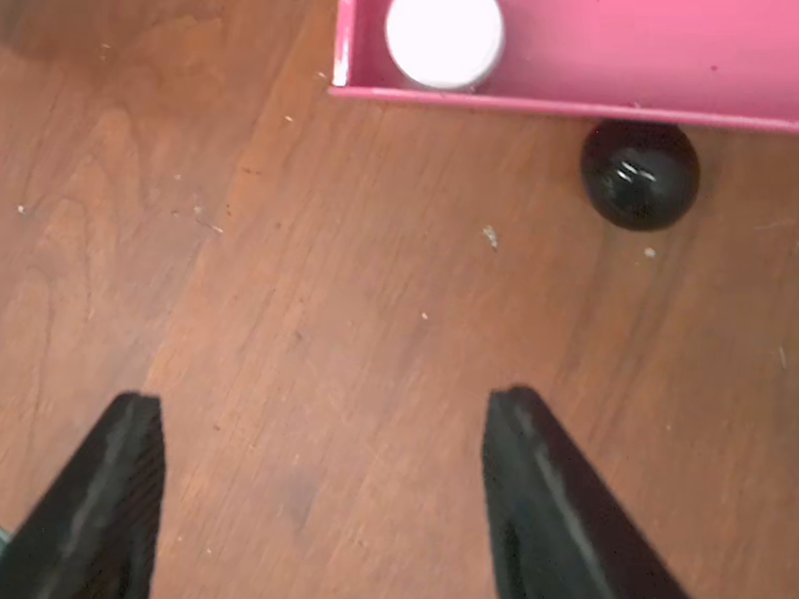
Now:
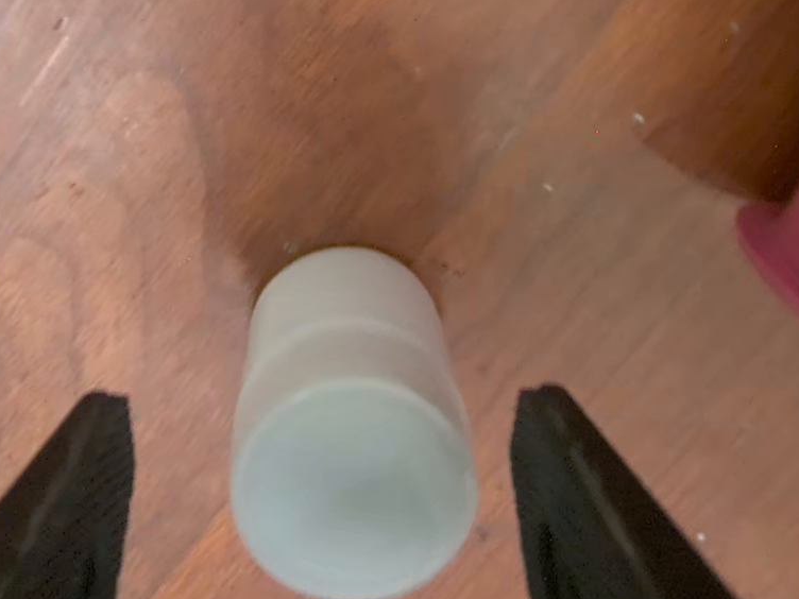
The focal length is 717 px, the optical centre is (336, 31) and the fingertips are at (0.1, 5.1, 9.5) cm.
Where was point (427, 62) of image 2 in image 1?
[224, 73]
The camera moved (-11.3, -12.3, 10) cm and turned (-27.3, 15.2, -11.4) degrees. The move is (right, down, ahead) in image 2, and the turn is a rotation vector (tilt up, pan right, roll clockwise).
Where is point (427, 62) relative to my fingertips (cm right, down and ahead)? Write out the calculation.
Same point in image 1: (224, 73)
Lens distortion: small
Without the rotation = (224, 73) rotated by (27.3, -15.2, 11.4) degrees = (20, -351)
Parallax in y = -351 - 62 = -413 px
Pixels from centre = -351 - 31 = -382 px
Depth = (focal length * move down - pixels from centre * move ahead) / parallax = (717 * (-12.3) - (-382) * 10) / (-413) = (-8819.1 - (-3820)) / (-413) = -4999.1 / (-413) = 12.1 cm
Right of the camera = (x - centre x) * depth / focal length = (427 - 336) * 12.1 / 717 = 1.5 cm
Down from the camera = (y - centre y) * depth / focal length = (62 - 31) * 12.1 / 717 = 0.5 cm
Offset = (right, down, depth) - fingertips = (1.5, 0.5, 12.1) - (0.1, 5.1, 9.5) = (1.4, -4.6, 2.6) cm
Would the fingertips close on that exact spot? no
